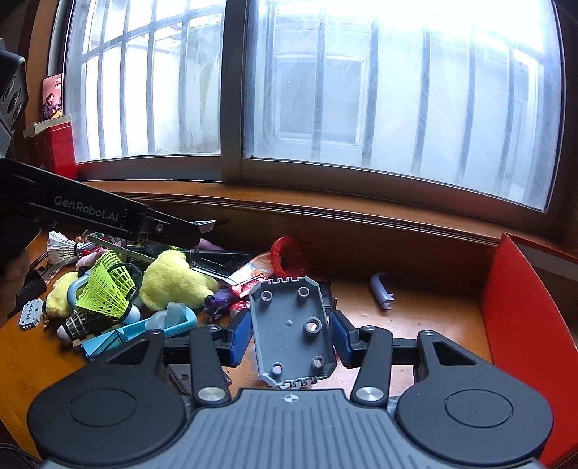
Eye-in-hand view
[INFO] depth at pixel (136, 325): 27 centimetres
[INFO] pixel (451, 171) observed depth: 52 centimetres
[INFO] pixel (297, 67) compared to pixel (268, 320), nearer: Pixel (268, 320)
[INFO] est. distance pixel (246, 180) to pixel (441, 97): 46 centimetres
[INFO] more distant: pixel (339, 378) or pixel (246, 180): Pixel (246, 180)
[INFO] Euclidean pixel (268, 320)–pixel (297, 67): 56 centimetres
[INFO] depth of pixel (441, 97): 45 centimetres
